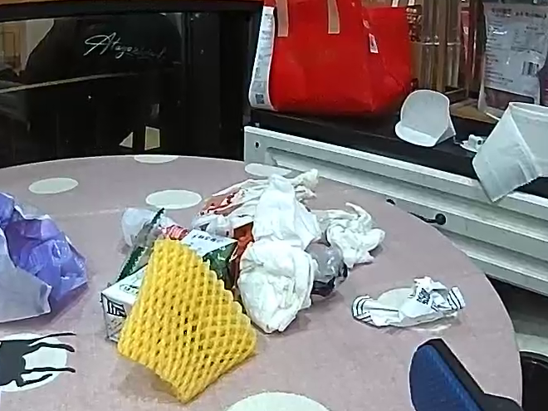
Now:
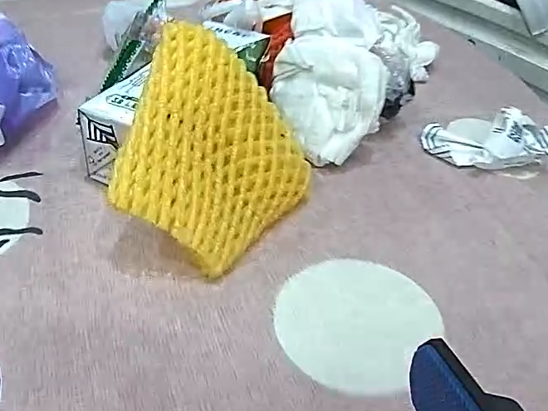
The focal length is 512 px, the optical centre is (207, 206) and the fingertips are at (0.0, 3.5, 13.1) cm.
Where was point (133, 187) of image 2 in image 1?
[132, 343]
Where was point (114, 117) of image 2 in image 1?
[124, 299]
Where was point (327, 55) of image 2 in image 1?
[273, 254]
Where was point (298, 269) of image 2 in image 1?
[241, 398]
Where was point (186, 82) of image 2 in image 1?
[168, 279]
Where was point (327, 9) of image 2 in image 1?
[275, 220]
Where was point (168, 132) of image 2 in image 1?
[155, 310]
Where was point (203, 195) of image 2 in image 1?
[177, 350]
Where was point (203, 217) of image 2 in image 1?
[176, 363]
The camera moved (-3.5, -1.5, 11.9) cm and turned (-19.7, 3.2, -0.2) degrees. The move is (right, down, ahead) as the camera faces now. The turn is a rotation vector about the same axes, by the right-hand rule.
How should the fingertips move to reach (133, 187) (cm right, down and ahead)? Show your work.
Match in image 1: (132, 343)
Lens distortion: too large to triangulate
Depth ~ 18.9 cm
Right of the camera = (x - centre x) * depth / focal length = (133 - 207) * 18.9 / 512 = -2.7 cm
Down from the camera = (y - centre y) * depth / focal length = (187 - 206) * 18.9 / 512 = -0.7 cm
From the fingertips = (right, down, depth) - fingertips = (-2.7, -0.7, 18.9) - (0.0, 3.5, 13.1) = (-2.7, -4.2, 5.8) cm
Between the fingers? no
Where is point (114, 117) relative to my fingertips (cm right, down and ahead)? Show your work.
Match in image 1: (124, 299)
Lens distortion: small
Corrected for the turn = (124, 299) rotated by (19.7, -3.2, 0.2) degrees = (94, 121)
Shift in x = 94 - 114 = -20 px
Pixels from centre = 94 - 207 = -113 px
Depth = (focal length * move right - pixels from centre * move ahead) / shift = (512 * (-3.5) - (-113) * 11.9) / (-20) = (-1792 - (-1344.7)) / (-20) = -447.3 / (-20) = 22.4 cm
Right of the camera = (x - centre x) * depth / focal length = (114 - 207) * 22.4 / 512 = -4.1 cm
Down from the camera = (y - centre y) * depth / focal length = (117 - 206) * 22.4 / 512 = -3.9 cm
From the fingertips = (right, down, depth) - fingertips = (-4.1, -3.9, 22.4) - (0.0, 3.5, 13.1) = (-4.1, -7.4, 9.3) cm
Between the fingers? no
